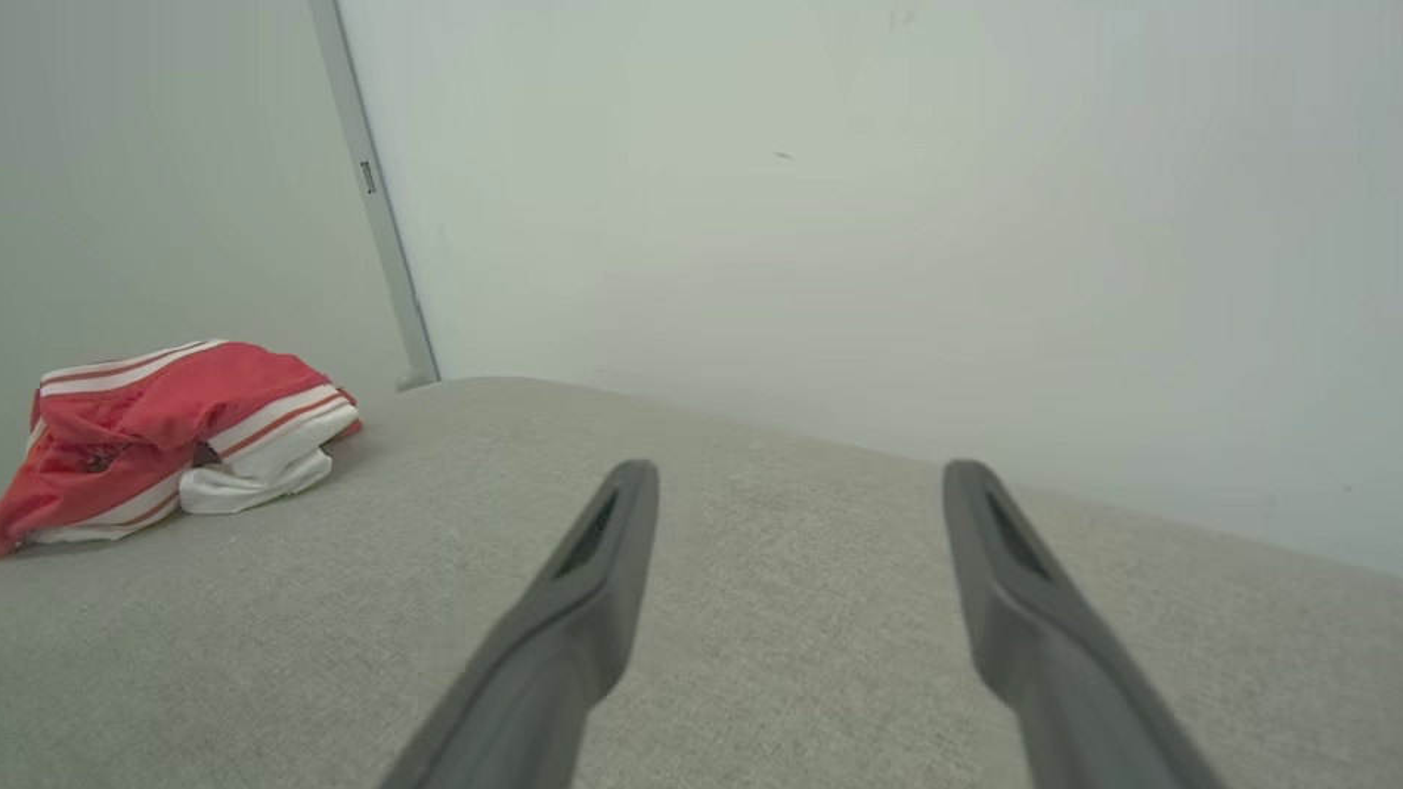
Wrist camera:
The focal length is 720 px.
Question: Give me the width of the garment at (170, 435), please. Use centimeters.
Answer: Approximately 9.2 cm

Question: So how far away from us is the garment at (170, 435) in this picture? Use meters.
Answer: Approximately 0.376 m

